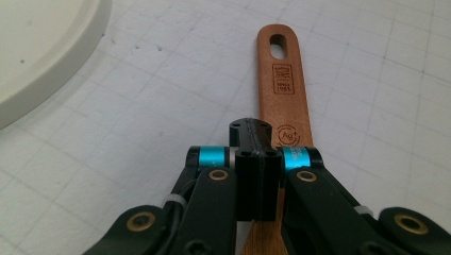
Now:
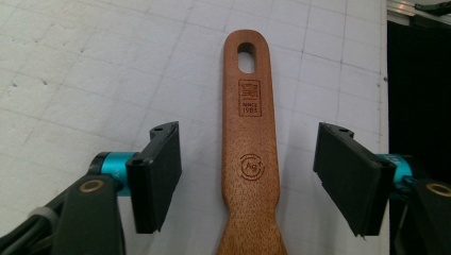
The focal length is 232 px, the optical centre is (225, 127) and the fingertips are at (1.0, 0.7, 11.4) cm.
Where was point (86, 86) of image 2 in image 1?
[192, 56]
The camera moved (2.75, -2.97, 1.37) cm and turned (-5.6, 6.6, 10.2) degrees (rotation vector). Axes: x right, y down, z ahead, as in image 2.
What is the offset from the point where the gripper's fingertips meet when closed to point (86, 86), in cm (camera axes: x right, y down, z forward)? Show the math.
Same point in image 1: (192, 56)
Lens distortion: small
Corrected for the turn = (192, 56) rotated by (5.6, -6.6, -10.2) degrees = (148, 38)
Parallax in x = 148 − 86 = 62 px
Pixels from centre = 148 − 225 = -77 px
Depth = (focal length × move right − pixels from centre × move ahead) / parallax = (232 × 2.75 − (-77) × 1.37) / 62 = (638 − (-105.49)) / 62 = 743.49 / 62 = 12.0 cm
Right of the camera = (x − centre x) × depth / focal length = (86 − 225) × 12.0 / 232 = -7.2 cm
Down from the camera = (y − centre y) × depth / focal length = (86 − 127) × 12.0 / 232 = -2.1 cm
From the fingertips = (right, down, depth) − fingertips = (-7.2, -2.1, 12.0) − (1.0, 0.7, 11.4) = (-8.2, -2.8, 0.6) cm
Between the fingers? no
